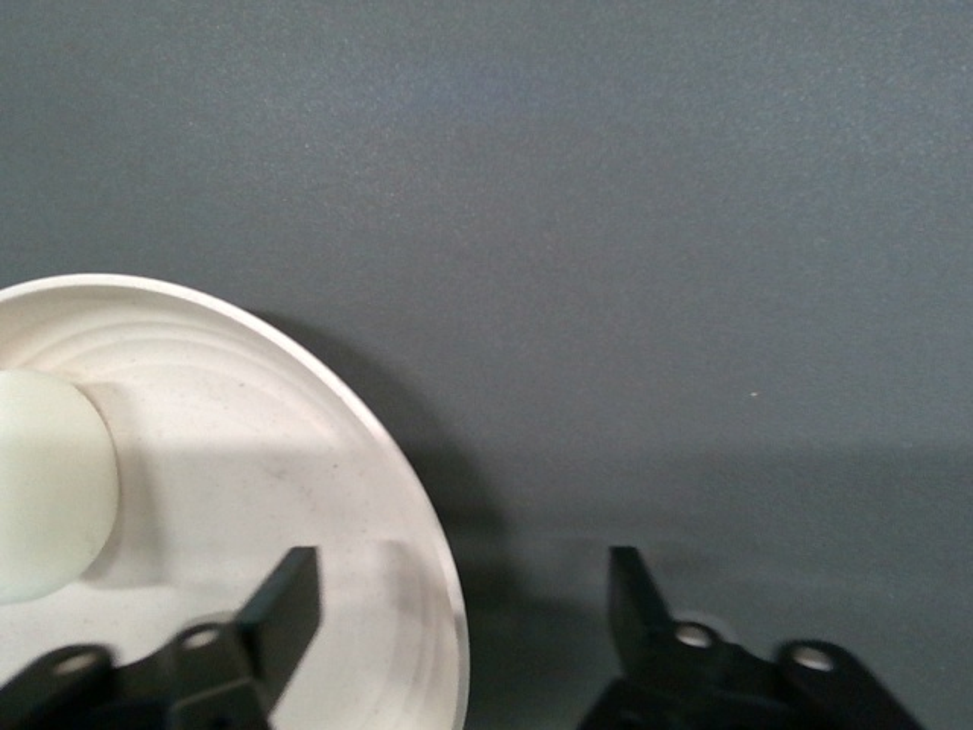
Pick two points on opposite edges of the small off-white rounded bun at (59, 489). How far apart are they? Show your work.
Real size ≈ 5.9 cm
Edge pixels: (59, 379), (59, 587)
Apparent size = 587 - 379 = 208 px
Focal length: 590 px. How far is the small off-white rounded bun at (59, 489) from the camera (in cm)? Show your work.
Depth = focal length * real size / apparent size = 590 * 5.9 / 208 = 16.7 cm
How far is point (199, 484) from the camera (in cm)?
18.1
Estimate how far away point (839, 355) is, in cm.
15.4
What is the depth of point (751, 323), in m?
0.16
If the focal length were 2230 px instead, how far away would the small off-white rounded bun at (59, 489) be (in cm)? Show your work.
Depth = focal length * real size / apparent size = 2230 * 5.9 / 208 = 63.3 cm
